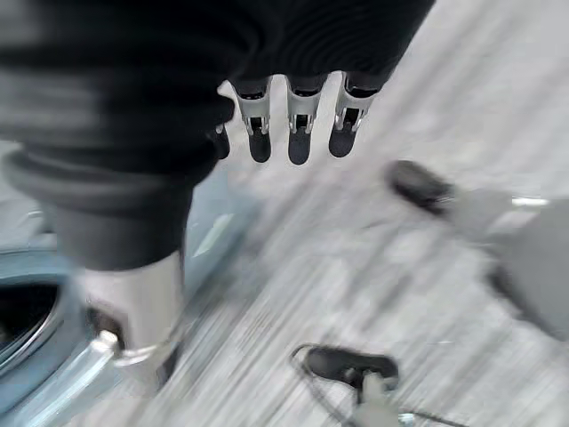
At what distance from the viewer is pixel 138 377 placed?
0.753ft

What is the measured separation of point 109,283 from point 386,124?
0.57 meters

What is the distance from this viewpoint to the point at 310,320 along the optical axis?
2.032 feet

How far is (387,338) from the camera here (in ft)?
1.88

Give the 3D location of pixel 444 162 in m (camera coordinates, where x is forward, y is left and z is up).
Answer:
(0.523, -0.321, 0.119)

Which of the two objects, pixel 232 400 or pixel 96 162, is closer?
pixel 96 162

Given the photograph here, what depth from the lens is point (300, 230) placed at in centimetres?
62.6

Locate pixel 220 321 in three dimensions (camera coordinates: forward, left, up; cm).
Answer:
(69.2, 12.8, -23.4)

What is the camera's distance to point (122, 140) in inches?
2.25

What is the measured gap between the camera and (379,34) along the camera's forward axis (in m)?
0.07

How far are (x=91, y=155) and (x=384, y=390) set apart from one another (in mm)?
648

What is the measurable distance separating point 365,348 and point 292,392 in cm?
19.9

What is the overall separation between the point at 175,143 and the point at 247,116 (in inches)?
3.43

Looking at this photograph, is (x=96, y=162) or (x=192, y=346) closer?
(x=96, y=162)

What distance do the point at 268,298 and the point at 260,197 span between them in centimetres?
23.6

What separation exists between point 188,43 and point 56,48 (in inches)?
0.79

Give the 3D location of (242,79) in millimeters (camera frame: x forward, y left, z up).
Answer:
(87, 9, 45)

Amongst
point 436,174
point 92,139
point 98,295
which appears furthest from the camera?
point 436,174

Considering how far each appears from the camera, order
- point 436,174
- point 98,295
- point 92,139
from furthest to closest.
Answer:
point 436,174, point 98,295, point 92,139

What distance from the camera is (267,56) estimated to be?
7.2cm

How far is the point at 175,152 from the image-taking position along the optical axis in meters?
0.07

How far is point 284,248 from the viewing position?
63.8cm

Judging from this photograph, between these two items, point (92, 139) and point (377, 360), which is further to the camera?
point (377, 360)
